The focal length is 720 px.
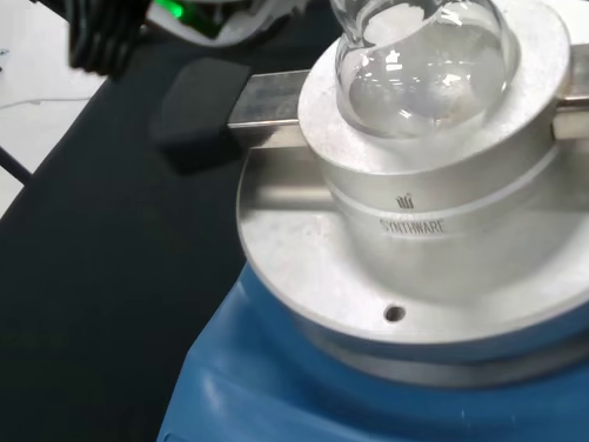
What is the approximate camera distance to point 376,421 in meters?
0.225

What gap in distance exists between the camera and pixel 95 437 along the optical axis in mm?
312

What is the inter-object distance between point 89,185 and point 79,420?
16.0 centimetres

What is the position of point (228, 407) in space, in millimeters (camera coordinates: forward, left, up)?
(244, 22, -64)

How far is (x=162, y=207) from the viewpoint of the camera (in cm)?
39.6

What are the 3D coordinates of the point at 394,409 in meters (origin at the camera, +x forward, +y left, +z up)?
(0.225, -0.031, -0.060)

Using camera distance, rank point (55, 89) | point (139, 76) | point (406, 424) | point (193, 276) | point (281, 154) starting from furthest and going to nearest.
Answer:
point (55, 89)
point (139, 76)
point (193, 276)
point (281, 154)
point (406, 424)

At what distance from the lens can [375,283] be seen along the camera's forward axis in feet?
0.714

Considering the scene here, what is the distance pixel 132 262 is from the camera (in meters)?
0.376

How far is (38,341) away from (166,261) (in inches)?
2.94

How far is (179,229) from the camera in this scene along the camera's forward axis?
379 millimetres

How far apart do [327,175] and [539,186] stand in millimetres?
61

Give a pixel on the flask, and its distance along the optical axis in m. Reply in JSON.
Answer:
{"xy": [423, 65], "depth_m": 0.195}

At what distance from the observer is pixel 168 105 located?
26.2cm

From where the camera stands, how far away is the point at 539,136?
0.646ft

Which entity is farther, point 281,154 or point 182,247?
point 182,247

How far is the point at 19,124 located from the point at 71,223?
157.6 cm

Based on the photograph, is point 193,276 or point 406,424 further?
point 193,276
